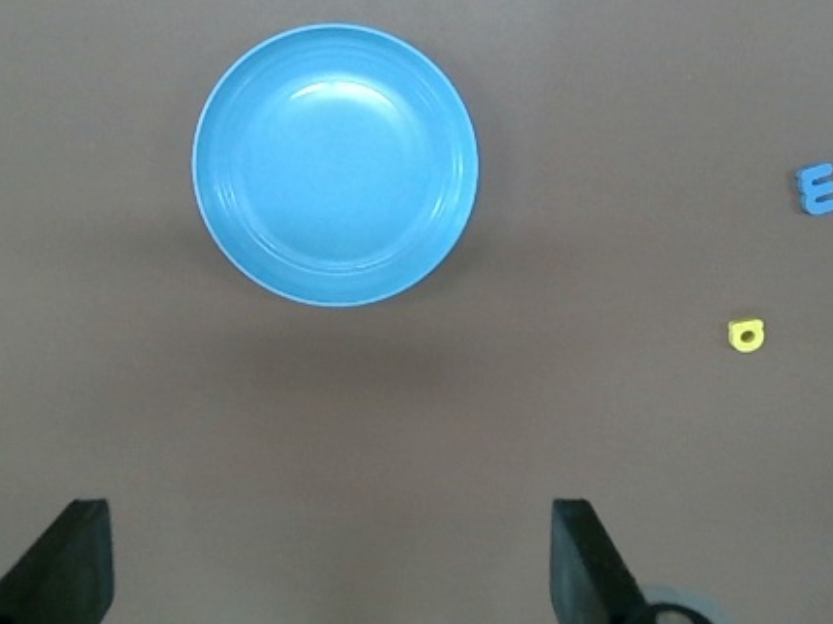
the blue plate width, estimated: 0.196 m
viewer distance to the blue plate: 0.530 m
